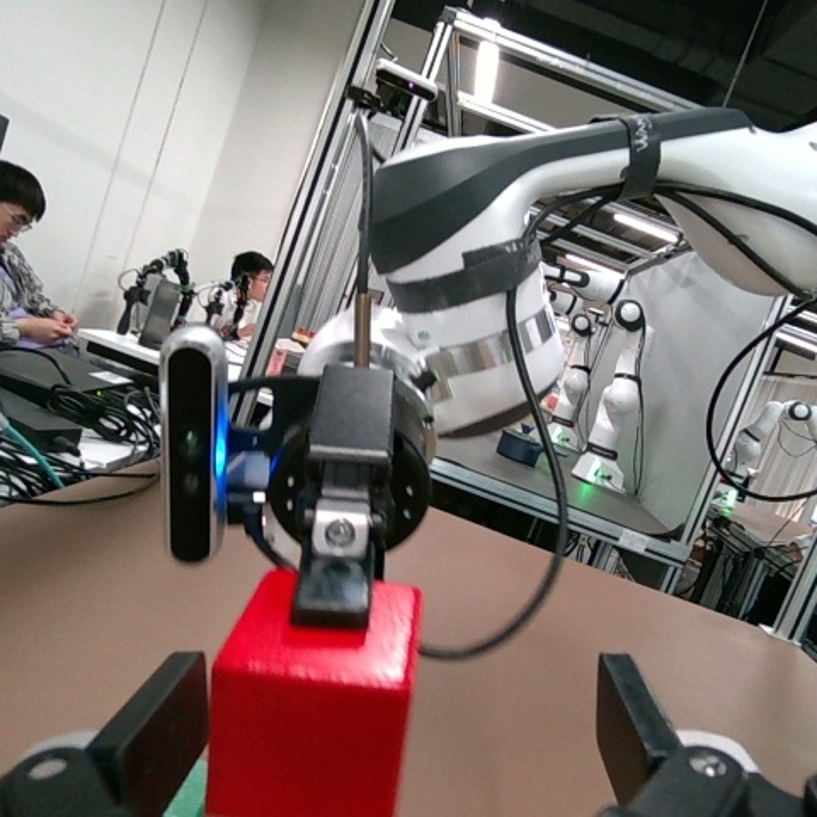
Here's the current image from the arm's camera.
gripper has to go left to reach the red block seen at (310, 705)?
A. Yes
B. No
A
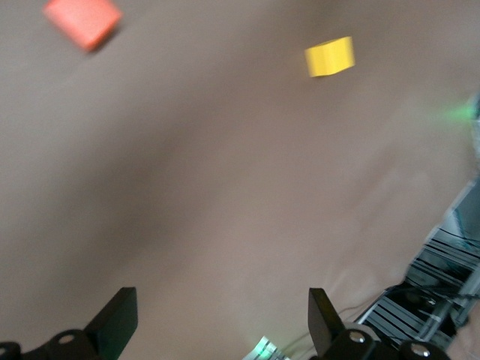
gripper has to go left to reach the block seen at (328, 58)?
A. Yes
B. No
B
